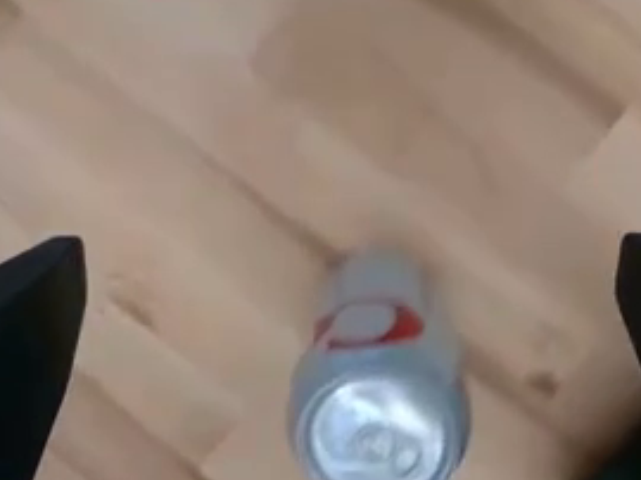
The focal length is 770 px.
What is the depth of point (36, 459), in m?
0.09
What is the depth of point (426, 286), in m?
0.35
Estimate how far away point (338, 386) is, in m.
0.26
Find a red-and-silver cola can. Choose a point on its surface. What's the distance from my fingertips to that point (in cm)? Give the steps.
Where the fingertips would meet: pixel (364, 263), depth ≈ 10.9 cm
Red-and-silver cola can: pixel (376, 400), depth ≈ 25.6 cm
Ahead = object depth − fingertip depth = 25.6 − 10.9 = 14.7 cm
Right of the fingertips ≈ 1.8 cm
Down from the fingertips ≈ 7.1 cm
Distance = √(ahead² + right² + down²) = √(14.7² + 1.8² + 7.1²) = 16.4 cm
